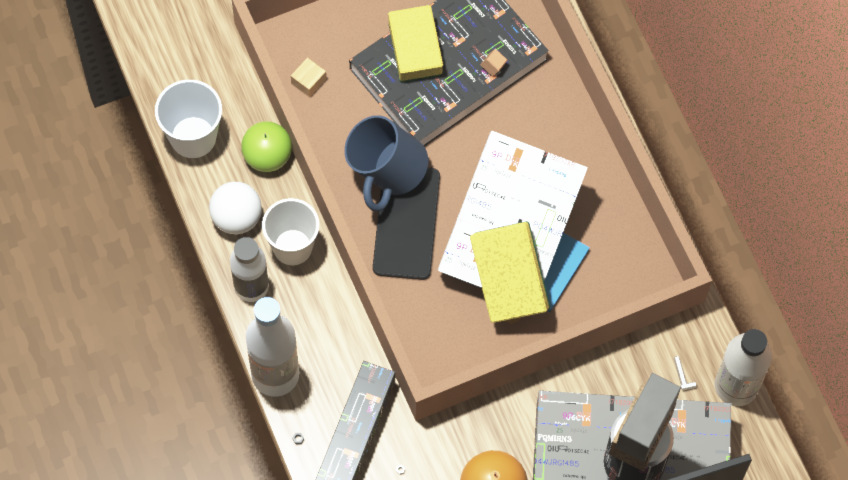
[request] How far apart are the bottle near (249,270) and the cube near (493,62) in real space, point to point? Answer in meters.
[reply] 0.4 meters
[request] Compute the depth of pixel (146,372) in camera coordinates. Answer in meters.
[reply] 3.9 meters
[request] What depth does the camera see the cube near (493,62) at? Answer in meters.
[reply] 3.2 meters
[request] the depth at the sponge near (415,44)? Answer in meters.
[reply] 3.2 meters
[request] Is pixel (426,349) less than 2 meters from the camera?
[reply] no
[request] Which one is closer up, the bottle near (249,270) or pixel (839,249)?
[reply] the bottle near (249,270)
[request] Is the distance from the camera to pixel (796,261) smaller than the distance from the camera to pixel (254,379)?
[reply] no
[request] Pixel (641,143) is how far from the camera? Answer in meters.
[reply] 3.1 meters
